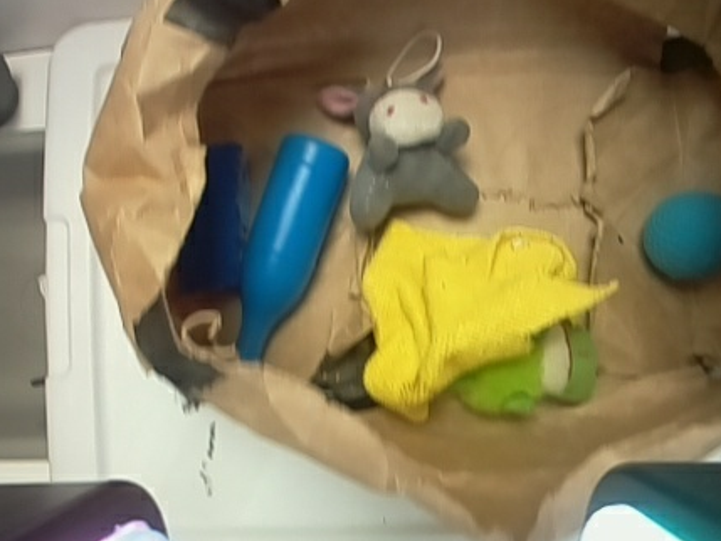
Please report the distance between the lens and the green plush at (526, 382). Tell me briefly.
Around 22.9 cm.
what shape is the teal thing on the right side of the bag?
it's round, like a ball.
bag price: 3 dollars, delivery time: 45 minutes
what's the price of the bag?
3 dollars
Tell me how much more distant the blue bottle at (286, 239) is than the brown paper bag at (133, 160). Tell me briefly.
Around 6.6 cm, I think.
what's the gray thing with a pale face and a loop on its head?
it's a small stuffed animal toy.
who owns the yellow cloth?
can't tell from the photo
